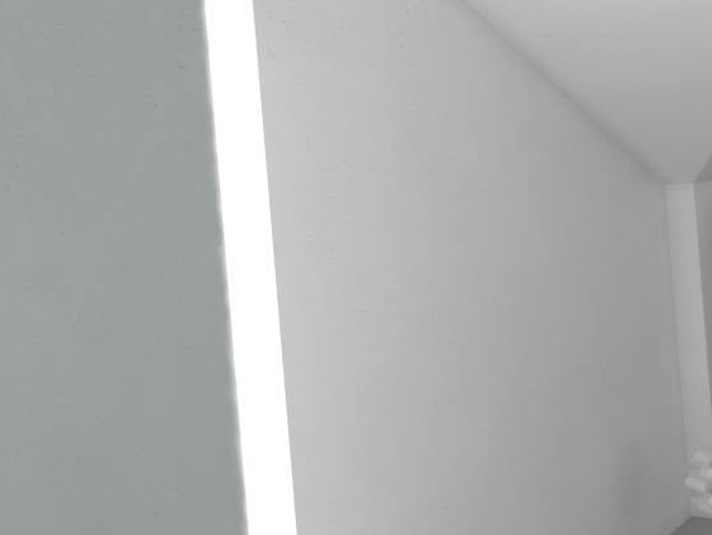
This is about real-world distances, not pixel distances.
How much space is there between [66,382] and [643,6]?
2074 millimetres

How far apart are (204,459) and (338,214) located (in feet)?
2.42

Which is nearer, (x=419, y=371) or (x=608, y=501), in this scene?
(x=419, y=371)

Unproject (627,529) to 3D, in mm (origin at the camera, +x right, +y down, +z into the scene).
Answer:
(1072, 1028, 4454)

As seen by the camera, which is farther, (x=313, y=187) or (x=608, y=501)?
(x=608, y=501)

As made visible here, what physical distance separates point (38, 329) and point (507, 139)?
1616mm

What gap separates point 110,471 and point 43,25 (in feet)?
4.22

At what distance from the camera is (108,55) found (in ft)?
10.1

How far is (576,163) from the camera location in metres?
4.17

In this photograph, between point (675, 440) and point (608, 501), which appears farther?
point (675, 440)

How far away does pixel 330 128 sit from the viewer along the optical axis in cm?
300

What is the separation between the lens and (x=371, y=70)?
315 cm

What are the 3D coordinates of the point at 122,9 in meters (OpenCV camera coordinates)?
(-0.64, -0.70, 3.04)

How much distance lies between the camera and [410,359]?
10.8ft

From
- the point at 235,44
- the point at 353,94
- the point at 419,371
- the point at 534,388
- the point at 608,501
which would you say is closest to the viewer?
the point at 235,44

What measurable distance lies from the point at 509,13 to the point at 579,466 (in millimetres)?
1677

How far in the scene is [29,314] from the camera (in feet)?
11.2

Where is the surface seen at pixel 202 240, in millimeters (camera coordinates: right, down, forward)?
(-397, -71, 2952)

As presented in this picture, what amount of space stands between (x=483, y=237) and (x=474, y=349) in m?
0.36

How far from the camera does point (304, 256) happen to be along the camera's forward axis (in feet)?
9.54

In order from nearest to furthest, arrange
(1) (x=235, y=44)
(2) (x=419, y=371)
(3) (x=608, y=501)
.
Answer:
1. (1) (x=235, y=44)
2. (2) (x=419, y=371)
3. (3) (x=608, y=501)

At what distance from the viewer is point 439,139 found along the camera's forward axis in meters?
3.42

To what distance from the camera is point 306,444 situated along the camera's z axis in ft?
9.53
